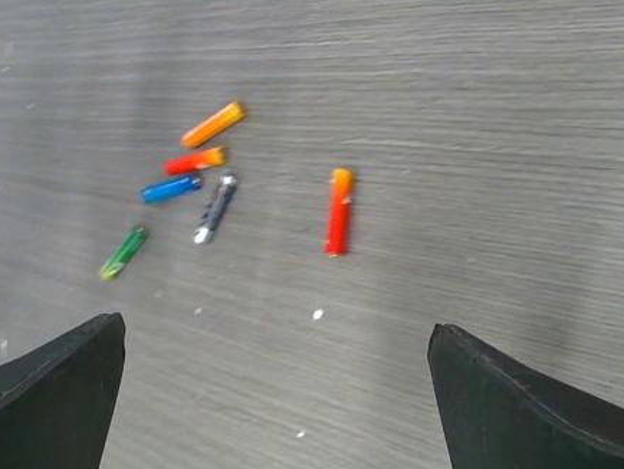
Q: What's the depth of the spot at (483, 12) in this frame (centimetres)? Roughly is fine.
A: 27
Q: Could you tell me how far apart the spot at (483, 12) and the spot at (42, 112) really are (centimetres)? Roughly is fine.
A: 33
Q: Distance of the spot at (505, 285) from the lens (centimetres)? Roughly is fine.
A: 24
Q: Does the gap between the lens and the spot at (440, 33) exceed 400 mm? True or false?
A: false
